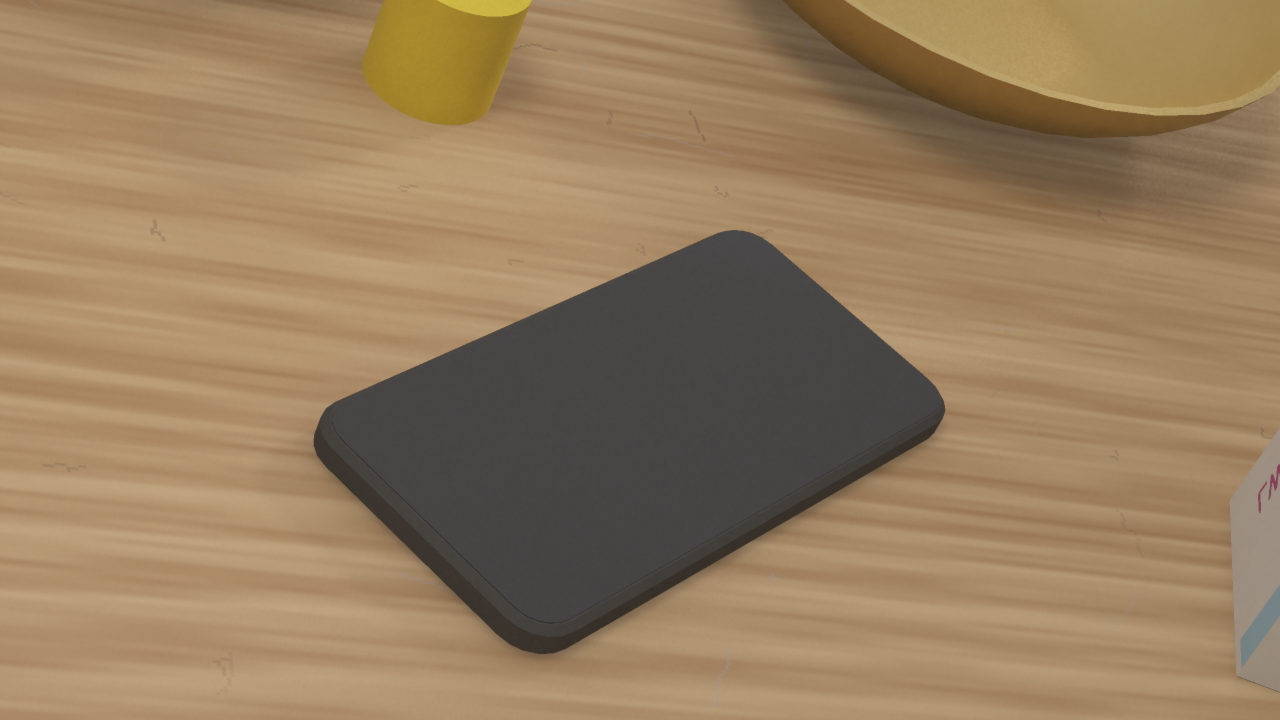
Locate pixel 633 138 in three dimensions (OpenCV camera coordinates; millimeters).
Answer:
(-2, -53, 663)

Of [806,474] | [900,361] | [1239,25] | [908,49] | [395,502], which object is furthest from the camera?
[1239,25]

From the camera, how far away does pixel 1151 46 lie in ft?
2.52

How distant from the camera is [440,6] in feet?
2.03

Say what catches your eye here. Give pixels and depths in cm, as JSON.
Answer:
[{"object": "phone", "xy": [626, 436], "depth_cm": 56.8}]

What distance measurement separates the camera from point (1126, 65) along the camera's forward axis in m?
0.76

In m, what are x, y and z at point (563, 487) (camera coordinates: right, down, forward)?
(-0.015, 0.025, 0.549)

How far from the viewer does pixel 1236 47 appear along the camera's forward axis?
2.476 ft

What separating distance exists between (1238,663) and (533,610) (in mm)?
167

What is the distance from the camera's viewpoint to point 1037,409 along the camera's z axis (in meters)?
0.64

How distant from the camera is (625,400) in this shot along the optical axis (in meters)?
0.58

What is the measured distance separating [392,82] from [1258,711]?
0.787ft

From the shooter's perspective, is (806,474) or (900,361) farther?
(900,361)

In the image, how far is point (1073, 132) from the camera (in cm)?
69.2

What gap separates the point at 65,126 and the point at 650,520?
0.511 feet

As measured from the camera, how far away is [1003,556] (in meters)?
0.59

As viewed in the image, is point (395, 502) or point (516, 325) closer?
point (395, 502)

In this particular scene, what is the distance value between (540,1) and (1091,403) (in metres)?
0.17
